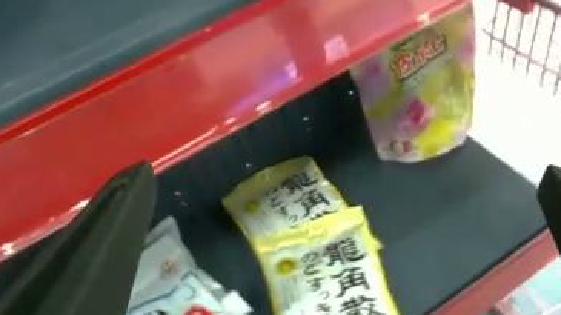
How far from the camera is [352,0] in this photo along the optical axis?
0.221 metres

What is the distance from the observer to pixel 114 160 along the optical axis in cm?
20.1

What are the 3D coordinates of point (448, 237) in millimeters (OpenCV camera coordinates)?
(198, 95, 582)

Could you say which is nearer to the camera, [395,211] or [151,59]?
[151,59]

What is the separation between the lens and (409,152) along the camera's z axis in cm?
65.4

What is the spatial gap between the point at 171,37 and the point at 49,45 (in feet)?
0.168

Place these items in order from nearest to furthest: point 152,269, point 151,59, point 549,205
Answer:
point 549,205, point 151,59, point 152,269

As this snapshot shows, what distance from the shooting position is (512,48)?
58.8 cm

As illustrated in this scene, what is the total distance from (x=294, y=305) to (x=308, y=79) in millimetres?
370

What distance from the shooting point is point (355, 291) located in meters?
0.531

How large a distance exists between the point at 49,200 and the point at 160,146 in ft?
0.149

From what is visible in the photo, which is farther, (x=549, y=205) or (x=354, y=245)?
(x=354, y=245)

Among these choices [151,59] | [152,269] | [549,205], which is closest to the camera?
[549,205]

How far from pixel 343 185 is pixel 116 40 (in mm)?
489

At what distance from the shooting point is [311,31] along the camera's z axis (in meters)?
0.217

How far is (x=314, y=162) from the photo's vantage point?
0.682 meters

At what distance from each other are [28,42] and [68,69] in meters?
0.037

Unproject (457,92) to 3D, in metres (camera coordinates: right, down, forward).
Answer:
(0.223, -0.080, 0.635)

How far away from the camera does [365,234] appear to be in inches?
22.86

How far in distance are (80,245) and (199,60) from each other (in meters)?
0.118

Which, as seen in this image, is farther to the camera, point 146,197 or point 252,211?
point 252,211

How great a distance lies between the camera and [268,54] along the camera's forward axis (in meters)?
0.213

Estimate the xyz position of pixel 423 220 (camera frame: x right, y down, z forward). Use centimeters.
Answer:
(17.4, 7.7, 60.4)
